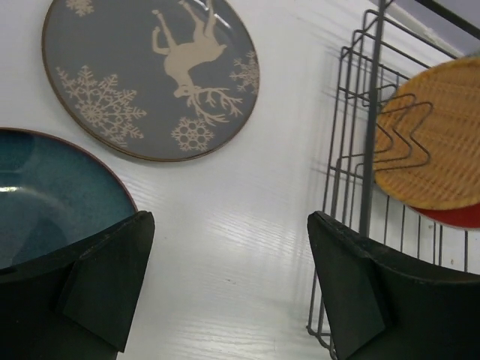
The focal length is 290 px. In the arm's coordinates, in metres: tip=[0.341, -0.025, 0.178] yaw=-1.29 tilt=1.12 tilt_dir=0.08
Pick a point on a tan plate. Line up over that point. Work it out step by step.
Tan plate: at (440, 180)
Spot straight below the gripper: (177, 228)
Gap right in the picture ≈ 0.265 m
Gap up in the picture ≈ 0.049 m
Picture right, in the arm's axes = (cos(yaw), sin(yaw)) = (cos(-1.29), sin(-1.29)) = (0.277, -0.961)
Picture up, in the arm's axes = (-sin(yaw), cos(yaw)) = (0.961, 0.277)
Move = gap right · picture right + gap up · picture up = 0.265 · (0.277, -0.961) + 0.049 · (0.961, 0.277) = (0.120, -0.241) m
Goal = tip + move = (0.341, -0.025) + (0.120, -0.241) = (0.461, -0.266) m
Length of the move = √(0.120² + (-0.241)²) = 0.269 m
Lined up before moving (within 0.02 m)? 0.269 ≥ 0.02, so no
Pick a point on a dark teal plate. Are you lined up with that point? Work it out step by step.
Dark teal plate: at (61, 196)
Spot straight below the gripper: (177, 228)
Gap right in the picture ≈ -0.105 m
Gap up in the picture ≈ 0.026 m
Picture right, in the arm's axes = (cos(yaw), sin(yaw)) = (cos(-1.29), sin(-1.29)) = (0.277, -0.961)
Picture up, in the arm's axes = (-sin(yaw), cos(yaw)) = (0.961, 0.277)
Move = gap right · picture right + gap up · picture up = -0.105 · (0.277, -0.961) + 0.026 · (0.961, 0.277) = (-0.004, 0.108) m
Goal = tip + move = (0.341, -0.025) + (-0.004, 0.108) = (0.337, 0.083) m
Length of the move = √((-0.004)² + 0.108²) = 0.108 m
Lined up (within 0.02 m)? 0.108 ≥ 0.02, so no
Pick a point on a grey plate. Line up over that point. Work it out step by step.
Grey plate: at (157, 76)
Spot straight below the gripper: (177, 228)
Gap right in the picture ≈ -0.028 m
Gap up in the picture ≈ 0.156 m
Picture right, in the arm's axes = (cos(yaw), sin(yaw)) = (cos(-1.29), sin(-1.29)) = (0.277, -0.961)
Picture up, in the arm's axes = (-sin(yaw), cos(yaw)) = (0.961, 0.277)
Move = gap right · picture right + gap up · picture up = -0.028 · (0.277, -0.961) + 0.156 · (0.961, 0.277) = (0.142, 0.070) m
Goal = tip + move = (0.341, -0.025) + (0.142, 0.070) = (0.483, 0.045) m
Length of the move = √(0.142² + 0.070²) = 0.158 m
Lined up before moving (within 0.02 m)? 0.158 ≥ 0.02, so no
